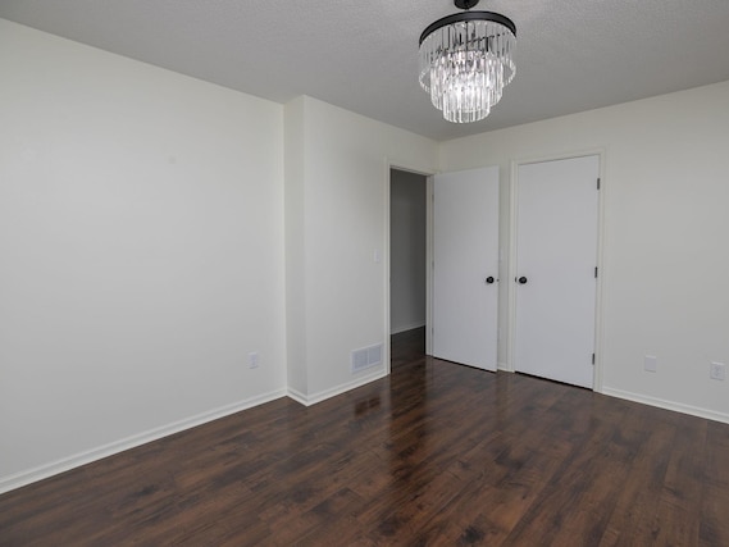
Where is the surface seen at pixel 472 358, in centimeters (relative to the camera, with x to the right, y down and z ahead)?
(117, 92, 409)

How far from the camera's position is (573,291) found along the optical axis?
346cm

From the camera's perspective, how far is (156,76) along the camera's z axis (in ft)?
8.61

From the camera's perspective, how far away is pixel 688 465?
2.22 metres

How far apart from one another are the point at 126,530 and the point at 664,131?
14.3 ft

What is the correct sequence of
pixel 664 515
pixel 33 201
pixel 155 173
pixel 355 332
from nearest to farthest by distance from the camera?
pixel 664 515 < pixel 33 201 < pixel 155 173 < pixel 355 332

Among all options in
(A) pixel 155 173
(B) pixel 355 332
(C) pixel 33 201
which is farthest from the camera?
(B) pixel 355 332

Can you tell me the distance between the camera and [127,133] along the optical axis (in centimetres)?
251

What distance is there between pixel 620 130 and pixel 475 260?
170cm

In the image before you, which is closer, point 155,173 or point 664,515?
point 664,515

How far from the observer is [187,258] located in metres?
2.82

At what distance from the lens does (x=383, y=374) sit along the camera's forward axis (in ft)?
12.6

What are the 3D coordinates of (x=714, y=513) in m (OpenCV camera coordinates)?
(1.74, 1.19, 1.83)

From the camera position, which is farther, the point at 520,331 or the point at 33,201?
the point at 520,331

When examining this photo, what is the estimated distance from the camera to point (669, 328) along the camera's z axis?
9.75 feet

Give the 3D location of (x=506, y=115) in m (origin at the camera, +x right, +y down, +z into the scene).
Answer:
(1.31, -1.45, 3.46)

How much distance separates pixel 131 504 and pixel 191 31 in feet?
8.41

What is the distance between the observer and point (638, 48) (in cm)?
222

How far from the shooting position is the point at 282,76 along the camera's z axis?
107 inches

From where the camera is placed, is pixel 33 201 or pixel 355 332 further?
pixel 355 332

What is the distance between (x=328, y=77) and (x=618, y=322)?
3.09m

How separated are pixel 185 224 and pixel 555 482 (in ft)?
9.48

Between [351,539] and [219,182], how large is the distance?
2.49m
